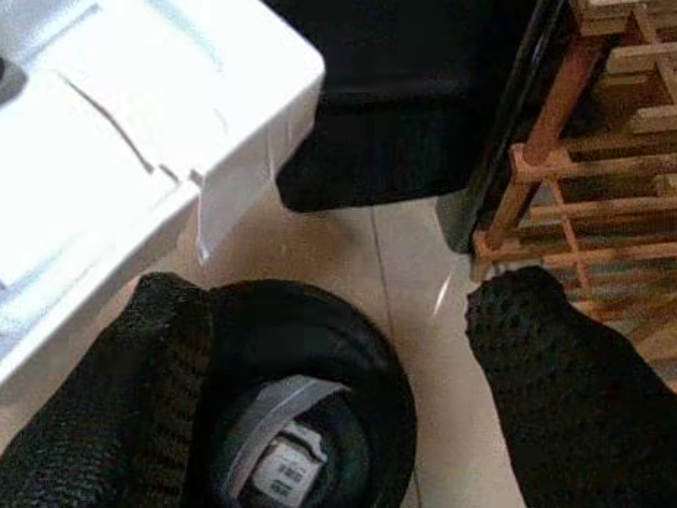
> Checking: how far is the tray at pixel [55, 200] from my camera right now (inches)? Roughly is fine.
Around 8 inches.
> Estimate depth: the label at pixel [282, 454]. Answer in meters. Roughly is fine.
It's 0.62 meters away.
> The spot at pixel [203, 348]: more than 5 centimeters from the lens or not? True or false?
true
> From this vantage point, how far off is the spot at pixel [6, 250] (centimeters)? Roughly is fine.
Somewhere near 20 centimeters.
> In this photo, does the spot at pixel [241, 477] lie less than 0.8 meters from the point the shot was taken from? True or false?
true
